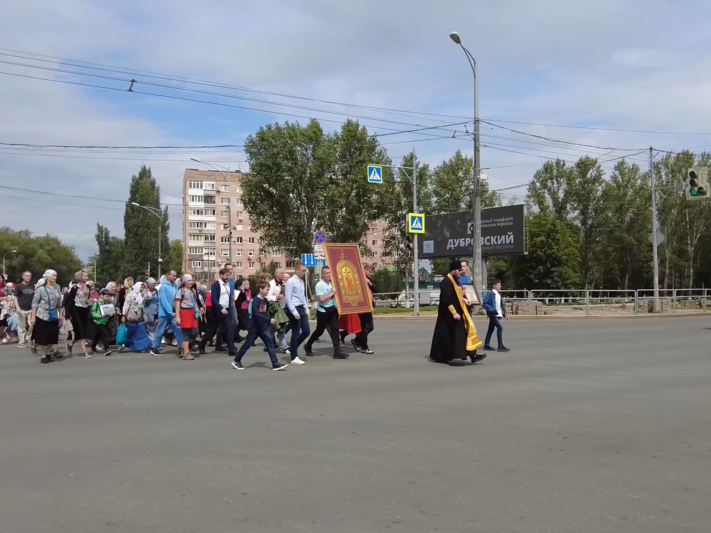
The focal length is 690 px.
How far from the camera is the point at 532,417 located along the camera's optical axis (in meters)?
7.74

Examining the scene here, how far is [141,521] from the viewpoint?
439 cm

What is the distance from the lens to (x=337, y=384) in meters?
10.2

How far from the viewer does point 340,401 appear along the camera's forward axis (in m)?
8.72

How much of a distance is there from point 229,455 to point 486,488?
228 cm

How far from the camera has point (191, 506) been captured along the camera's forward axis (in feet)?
15.4

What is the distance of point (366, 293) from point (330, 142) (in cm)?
4208

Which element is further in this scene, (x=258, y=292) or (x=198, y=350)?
(x=198, y=350)

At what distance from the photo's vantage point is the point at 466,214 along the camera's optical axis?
47.0m

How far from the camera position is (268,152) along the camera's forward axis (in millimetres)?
54423

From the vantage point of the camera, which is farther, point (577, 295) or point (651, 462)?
point (577, 295)

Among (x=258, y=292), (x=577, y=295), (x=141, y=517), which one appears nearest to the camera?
(x=141, y=517)

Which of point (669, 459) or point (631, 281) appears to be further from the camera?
point (631, 281)

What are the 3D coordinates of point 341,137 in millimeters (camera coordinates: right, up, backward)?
(-1151, 10495, -55802)

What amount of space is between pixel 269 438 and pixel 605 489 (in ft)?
10.2

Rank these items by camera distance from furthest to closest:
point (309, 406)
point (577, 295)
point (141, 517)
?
point (577, 295) > point (309, 406) > point (141, 517)

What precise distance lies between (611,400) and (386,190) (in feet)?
165

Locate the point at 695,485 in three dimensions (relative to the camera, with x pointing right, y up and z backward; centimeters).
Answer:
(258, -166, -524)

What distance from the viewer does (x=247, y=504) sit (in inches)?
187

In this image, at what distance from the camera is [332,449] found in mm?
6260

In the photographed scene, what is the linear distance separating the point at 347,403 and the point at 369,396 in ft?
2.08

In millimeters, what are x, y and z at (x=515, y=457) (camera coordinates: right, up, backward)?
(1393, -1665, -6009)

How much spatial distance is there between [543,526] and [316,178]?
51.4m
